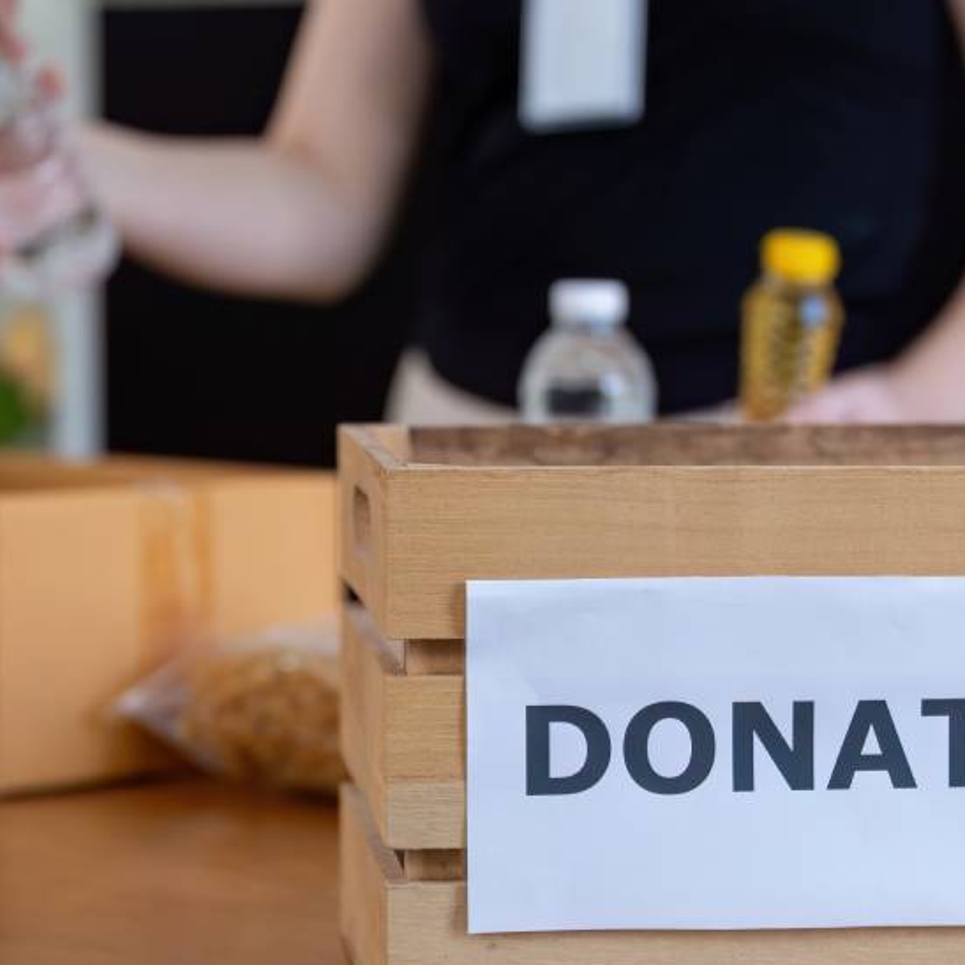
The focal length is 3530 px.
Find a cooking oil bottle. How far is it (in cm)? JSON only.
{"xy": [789, 323], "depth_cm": 175.5}
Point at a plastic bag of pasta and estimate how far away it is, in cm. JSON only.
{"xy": [251, 708], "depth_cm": 159.2}
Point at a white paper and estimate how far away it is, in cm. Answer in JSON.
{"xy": [881, 819], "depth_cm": 115.8}
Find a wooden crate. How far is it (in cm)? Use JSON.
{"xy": [838, 531], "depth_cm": 115.0}
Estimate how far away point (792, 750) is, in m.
1.155
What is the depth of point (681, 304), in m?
2.348
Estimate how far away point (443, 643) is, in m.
1.151
